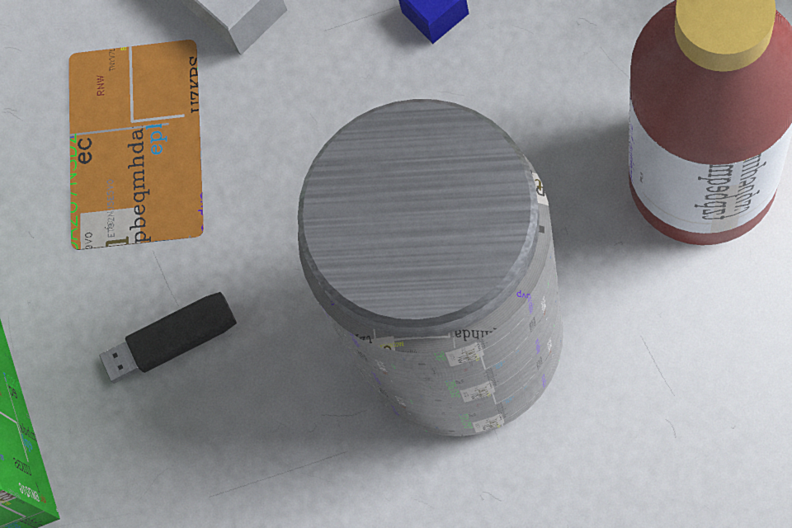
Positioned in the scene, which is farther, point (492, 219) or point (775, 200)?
point (775, 200)

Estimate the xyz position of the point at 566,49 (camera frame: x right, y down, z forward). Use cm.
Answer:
(6.8, -8.6, 68.5)

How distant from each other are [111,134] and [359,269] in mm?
223

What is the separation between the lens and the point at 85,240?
685mm

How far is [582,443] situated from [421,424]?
0.06 meters

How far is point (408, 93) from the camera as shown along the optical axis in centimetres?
68.8

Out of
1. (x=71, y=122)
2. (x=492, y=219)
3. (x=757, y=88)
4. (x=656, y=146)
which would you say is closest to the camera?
(x=492, y=219)

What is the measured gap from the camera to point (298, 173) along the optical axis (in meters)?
0.68

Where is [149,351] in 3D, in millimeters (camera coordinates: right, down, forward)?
(-95, 34, 659)

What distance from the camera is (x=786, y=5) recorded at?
0.68 metres

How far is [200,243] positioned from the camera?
68.0 cm

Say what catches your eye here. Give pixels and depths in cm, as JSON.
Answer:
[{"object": "bottle", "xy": [709, 117], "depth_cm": 54.9}, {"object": "jar", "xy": [435, 264], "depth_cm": 50.6}]

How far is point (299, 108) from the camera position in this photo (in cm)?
69.2

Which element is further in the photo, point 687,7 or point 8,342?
point 8,342

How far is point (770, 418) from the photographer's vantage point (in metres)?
0.63

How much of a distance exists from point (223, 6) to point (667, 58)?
0.21 meters

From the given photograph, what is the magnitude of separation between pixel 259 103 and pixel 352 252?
0.652ft

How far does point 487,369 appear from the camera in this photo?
55.4 centimetres
